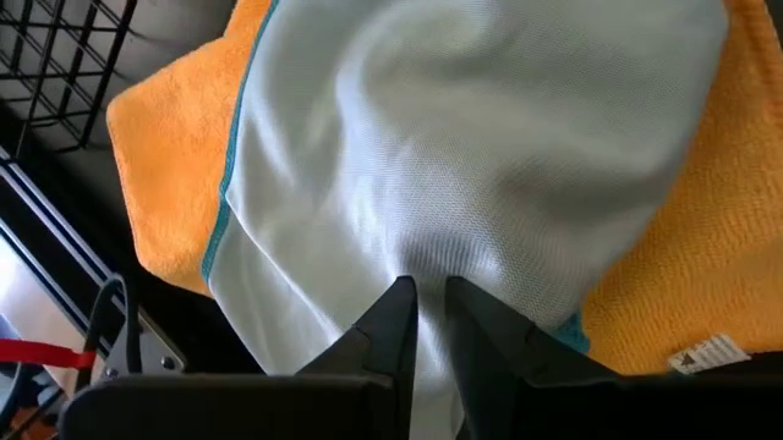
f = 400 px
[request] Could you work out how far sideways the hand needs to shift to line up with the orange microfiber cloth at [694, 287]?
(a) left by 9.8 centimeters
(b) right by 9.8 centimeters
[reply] b
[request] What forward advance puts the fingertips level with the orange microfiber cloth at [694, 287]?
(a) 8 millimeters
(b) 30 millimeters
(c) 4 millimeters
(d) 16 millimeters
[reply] b
